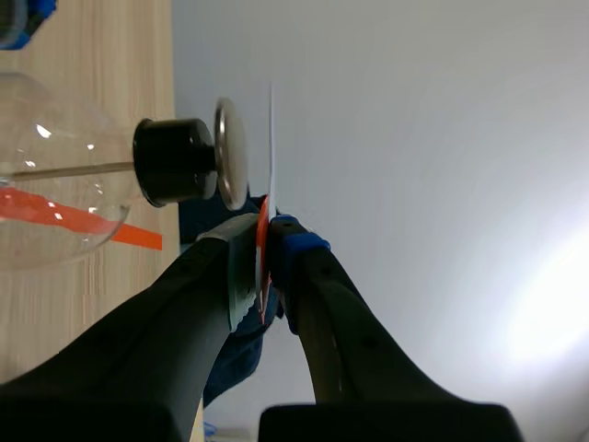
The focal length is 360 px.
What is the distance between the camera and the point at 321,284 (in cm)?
8.5

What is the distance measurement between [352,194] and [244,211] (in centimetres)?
58.1

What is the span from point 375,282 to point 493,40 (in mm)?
829

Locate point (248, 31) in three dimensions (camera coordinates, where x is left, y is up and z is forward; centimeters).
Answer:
(12.7, 45.5, 87.0)

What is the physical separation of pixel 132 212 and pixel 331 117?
71.0 centimetres

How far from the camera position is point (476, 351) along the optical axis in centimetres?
157.5

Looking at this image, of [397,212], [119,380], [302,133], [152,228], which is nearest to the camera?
[119,380]

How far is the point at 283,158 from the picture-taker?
1.039 m

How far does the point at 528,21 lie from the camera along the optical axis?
0.895 m

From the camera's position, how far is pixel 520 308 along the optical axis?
142.1 cm

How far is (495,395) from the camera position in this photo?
1794 mm

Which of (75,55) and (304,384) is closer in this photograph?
(75,55)

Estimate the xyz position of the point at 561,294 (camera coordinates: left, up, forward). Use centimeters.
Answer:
(-101.5, -29.3, 137.7)

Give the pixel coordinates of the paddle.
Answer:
[271,138]

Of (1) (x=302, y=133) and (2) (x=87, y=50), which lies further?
(1) (x=302, y=133)

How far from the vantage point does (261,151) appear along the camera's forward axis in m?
1.023

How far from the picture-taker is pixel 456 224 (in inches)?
46.60

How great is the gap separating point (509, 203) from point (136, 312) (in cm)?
129.1

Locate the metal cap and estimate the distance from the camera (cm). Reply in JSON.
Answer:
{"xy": [231, 153], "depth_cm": 15.8}
